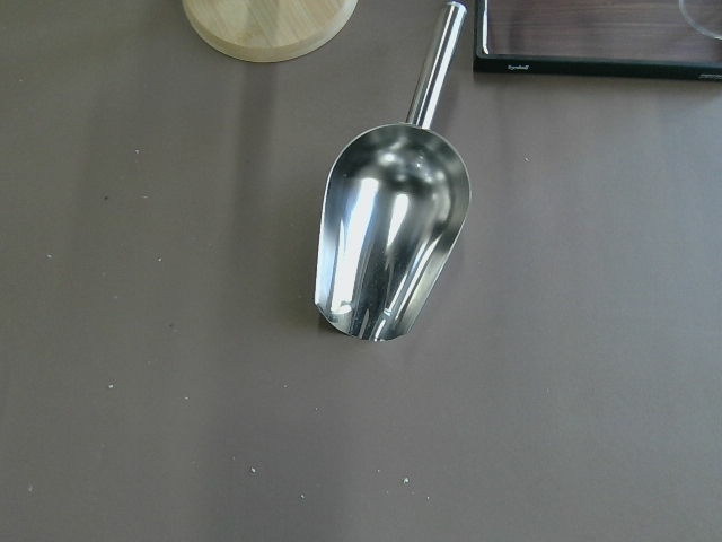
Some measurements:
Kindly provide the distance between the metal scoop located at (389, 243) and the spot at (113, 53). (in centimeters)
Around 28.6 cm

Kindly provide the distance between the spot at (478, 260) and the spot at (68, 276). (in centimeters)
Around 30.5 cm

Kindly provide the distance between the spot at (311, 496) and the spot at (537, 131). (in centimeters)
Around 31.1 cm

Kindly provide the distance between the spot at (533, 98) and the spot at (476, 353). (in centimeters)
Around 20.3 cm

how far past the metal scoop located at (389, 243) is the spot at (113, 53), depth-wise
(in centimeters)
Around 7.0 cm

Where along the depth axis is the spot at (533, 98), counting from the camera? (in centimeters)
Around 40.6 cm

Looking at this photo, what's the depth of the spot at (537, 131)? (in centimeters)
Around 40.0 cm

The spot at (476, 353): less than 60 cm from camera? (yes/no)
Yes

